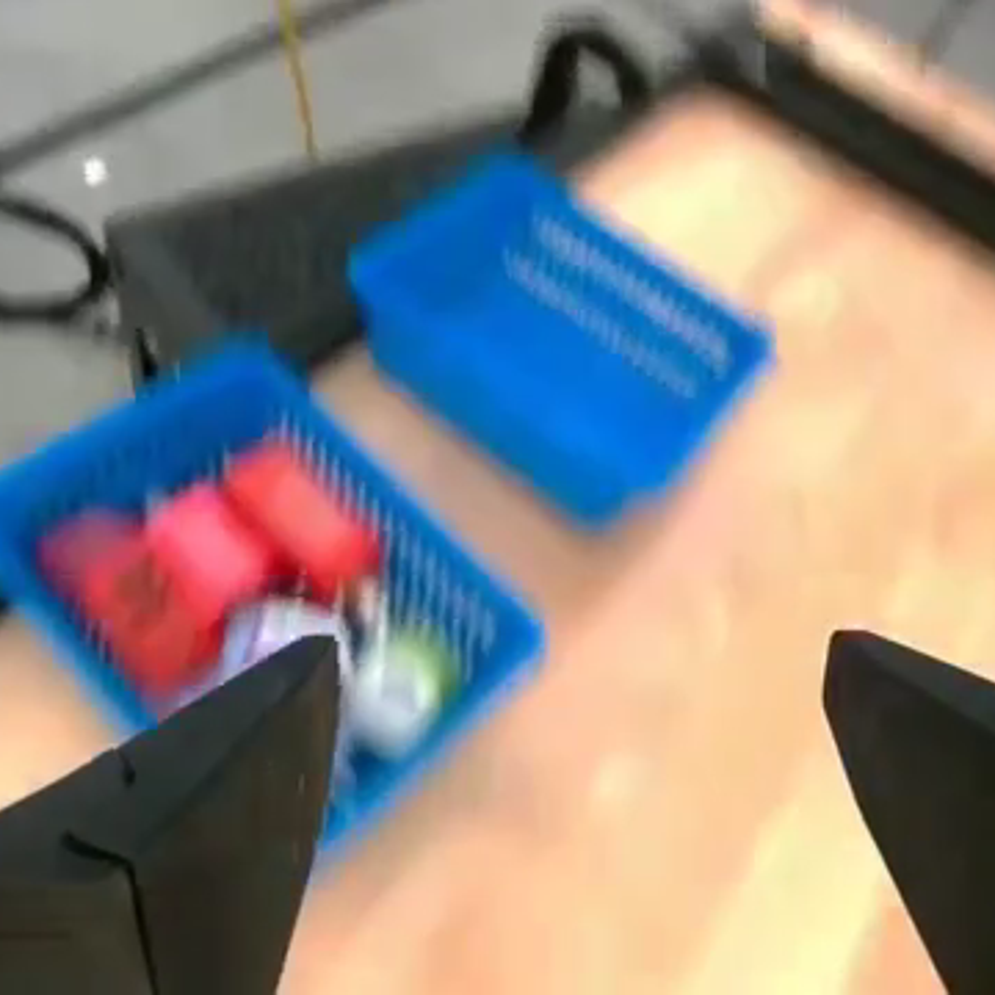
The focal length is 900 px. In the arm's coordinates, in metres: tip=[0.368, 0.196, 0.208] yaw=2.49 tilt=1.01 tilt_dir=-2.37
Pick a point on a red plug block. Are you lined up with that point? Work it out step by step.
Red plug block: pixel (327, 543)
Going straight down, the gripper lands at: (378, 963)
Gap right in the picture ~ -0.032 m
Gap up in the picture ~ 0.113 m
Picture right, in the arm's axes = (cos(yaw), sin(yaw)) = (cos(2.49), sin(2.49)) = (-0.795, 0.606)
Picture up, in the arm's axes = (-sin(yaw), cos(yaw)) = (-0.606, -0.795)
Move = gap right * picture right + gap up * picture up = -0.032 * (-0.795, 0.606) + 0.113 * (-0.606, -0.795) = (-0.043, -0.109) m
Target = tip + move = (0.368, 0.196) + (-0.043, -0.109) = (0.325, 0.087) m
Distance to move = sqrt((-0.043)**2 + (-0.109)**2) = 0.117 m
Lined up (within 0.02 m)? 0.117 >= 0.02, so no
